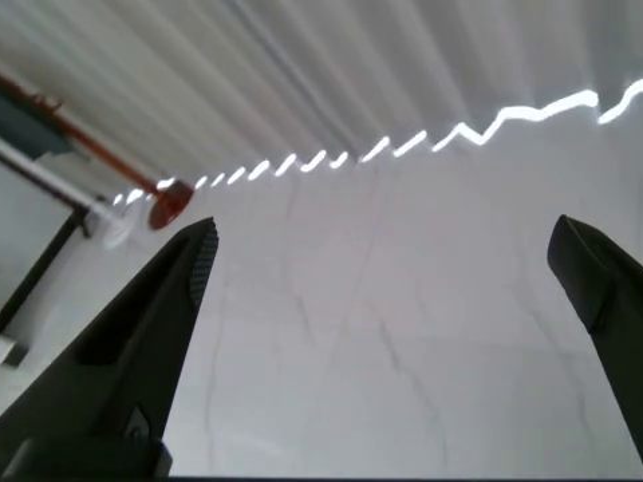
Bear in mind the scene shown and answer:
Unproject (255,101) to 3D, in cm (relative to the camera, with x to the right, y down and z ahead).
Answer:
(-25.7, -55.2, 173.1)

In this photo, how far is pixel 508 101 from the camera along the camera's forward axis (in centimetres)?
143.0

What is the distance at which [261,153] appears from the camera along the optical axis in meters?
2.051

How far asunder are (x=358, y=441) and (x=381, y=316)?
0.367m

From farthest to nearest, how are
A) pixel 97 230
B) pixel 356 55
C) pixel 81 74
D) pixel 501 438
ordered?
pixel 97 230
pixel 81 74
pixel 356 55
pixel 501 438

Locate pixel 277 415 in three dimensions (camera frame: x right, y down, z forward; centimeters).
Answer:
(-13.4, 55.5, 137.5)

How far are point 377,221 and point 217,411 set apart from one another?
880 mm

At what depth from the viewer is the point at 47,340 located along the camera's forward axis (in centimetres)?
259.2

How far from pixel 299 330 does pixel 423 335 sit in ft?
1.565

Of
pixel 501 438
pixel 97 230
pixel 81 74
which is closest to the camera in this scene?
pixel 501 438

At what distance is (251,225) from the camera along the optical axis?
2.056 metres

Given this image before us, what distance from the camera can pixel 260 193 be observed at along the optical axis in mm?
2167

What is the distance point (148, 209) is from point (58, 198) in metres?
1.047

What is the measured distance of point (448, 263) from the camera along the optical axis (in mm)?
1304

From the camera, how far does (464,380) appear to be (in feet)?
3.538

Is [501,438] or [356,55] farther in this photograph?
[356,55]

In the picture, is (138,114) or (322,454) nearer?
(322,454)

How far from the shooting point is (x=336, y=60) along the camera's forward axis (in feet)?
4.777

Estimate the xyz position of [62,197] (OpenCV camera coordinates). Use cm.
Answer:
(-190.6, -32.1, 329.9)

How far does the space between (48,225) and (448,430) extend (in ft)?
10.668

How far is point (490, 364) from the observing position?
3.493 ft

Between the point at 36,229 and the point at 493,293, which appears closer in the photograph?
the point at 493,293

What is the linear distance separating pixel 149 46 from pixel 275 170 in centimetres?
77.4
